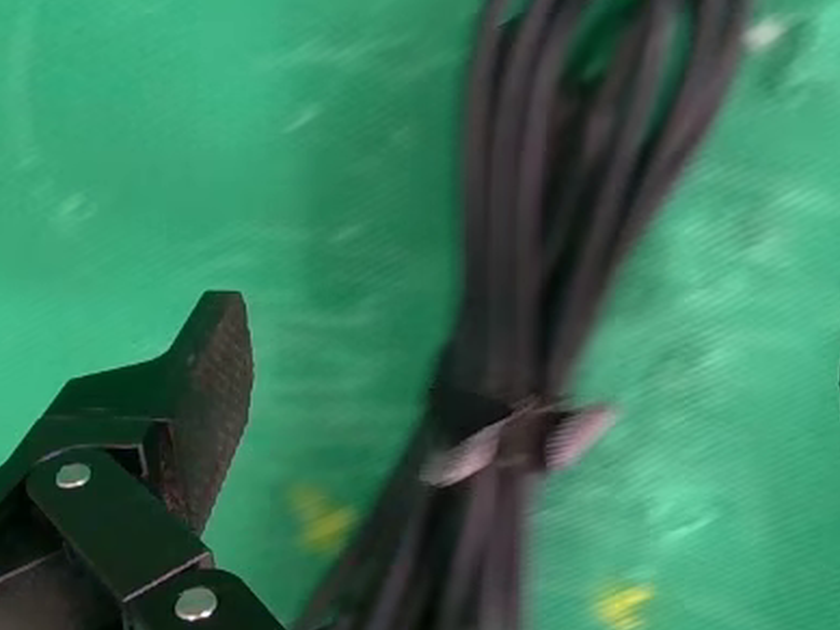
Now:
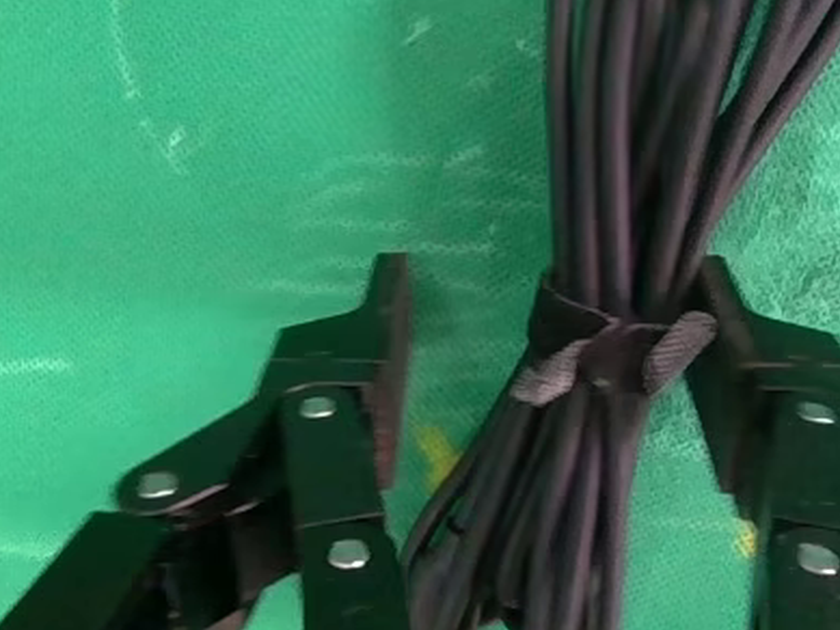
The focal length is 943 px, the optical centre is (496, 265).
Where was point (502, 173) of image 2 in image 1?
[380, 252]
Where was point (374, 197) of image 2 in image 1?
[260, 268]
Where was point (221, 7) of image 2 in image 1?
[119, 85]
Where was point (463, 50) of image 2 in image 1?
[346, 137]
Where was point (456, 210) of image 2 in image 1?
[335, 284]
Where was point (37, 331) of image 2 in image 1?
out of view
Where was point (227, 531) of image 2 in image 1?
on the gripper
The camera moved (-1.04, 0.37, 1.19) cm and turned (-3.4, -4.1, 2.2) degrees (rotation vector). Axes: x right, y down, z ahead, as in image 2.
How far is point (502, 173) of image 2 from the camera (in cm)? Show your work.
Same point in image 1: (380, 252)
Lens distortion: small
Corrected for the turn = (380, 252) rotated by (3.4, 4.1, -2.2) degrees = (446, 199)
Parallax in x = 446 - 502 = -56 px
Pixels from centre = 446 - 496 = -50 px
Depth = (focal length · move right - pixels from centre · move ahead) / parallax = (943 · (-1.04) - (-50) · 1.19) / (-56) = (-980.72 - (-59.5)) / (-56) = -921.22 / (-56) = 16.5 cm
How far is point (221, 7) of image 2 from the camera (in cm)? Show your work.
Same point in image 1: (119, 85)
Lens distortion: small
Corrected for the turn = (119, 85) rotated by (3.4, 4.1, -2.2) degrees = (184, 45)
Parallax in y = 45 - 7 = 38 px
Pixels from centre = 45 - 265 = -220 px
Depth = (focal length · move down - pixels from centre · move ahead) / parallax = (943 · 0.37 - (-220) · 1.19) / 38 = (348.91 - (-261.8)) / 38 = 610.71 / 38 = 16.1 cm
